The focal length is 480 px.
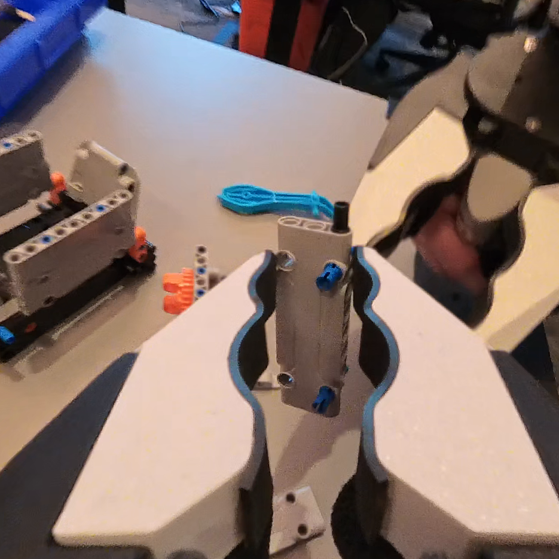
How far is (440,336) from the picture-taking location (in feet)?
0.311

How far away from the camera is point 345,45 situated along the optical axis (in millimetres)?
1662

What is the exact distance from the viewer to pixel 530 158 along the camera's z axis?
0.192m

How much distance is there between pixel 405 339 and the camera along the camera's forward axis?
0.310 feet

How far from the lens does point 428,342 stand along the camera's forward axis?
0.093 meters

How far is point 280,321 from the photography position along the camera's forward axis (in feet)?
0.511

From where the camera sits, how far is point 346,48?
1670 millimetres
